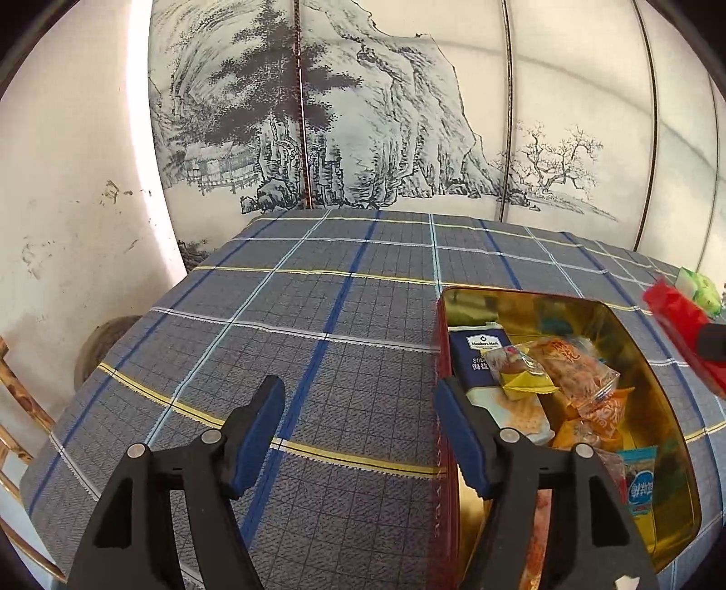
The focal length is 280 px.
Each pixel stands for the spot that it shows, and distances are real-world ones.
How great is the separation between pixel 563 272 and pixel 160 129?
1.035m

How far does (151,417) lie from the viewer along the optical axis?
0.167 metres

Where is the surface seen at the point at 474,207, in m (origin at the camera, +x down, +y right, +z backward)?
(-0.254, 0.285, -0.630)

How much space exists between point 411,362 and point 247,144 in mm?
671

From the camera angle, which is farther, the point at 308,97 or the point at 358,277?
the point at 308,97

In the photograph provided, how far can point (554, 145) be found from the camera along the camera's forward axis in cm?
48.2

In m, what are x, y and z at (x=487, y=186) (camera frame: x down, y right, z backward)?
(-0.303, 0.312, -0.594)

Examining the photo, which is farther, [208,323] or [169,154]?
[169,154]

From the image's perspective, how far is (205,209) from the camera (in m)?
0.698

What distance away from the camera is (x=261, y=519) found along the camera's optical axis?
0.387 ft

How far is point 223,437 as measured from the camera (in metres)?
0.071

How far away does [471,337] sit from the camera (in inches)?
8.33

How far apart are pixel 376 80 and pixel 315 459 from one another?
68.7cm

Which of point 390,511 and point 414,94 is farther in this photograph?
point 414,94

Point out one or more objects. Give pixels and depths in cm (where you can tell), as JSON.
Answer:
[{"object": "painted folding screen", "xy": [409, 114], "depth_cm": 51.8}, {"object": "grey plaid tablecloth", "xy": [318, 318], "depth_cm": 26.9}, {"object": "tin", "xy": [650, 379]}, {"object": "dark blue packet", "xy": [481, 354], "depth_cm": 19.7}, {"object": "green snack packet", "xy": [703, 291]}]

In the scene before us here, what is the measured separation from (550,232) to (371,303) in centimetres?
47.5

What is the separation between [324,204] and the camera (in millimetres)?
674

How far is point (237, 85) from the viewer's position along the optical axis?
478 millimetres
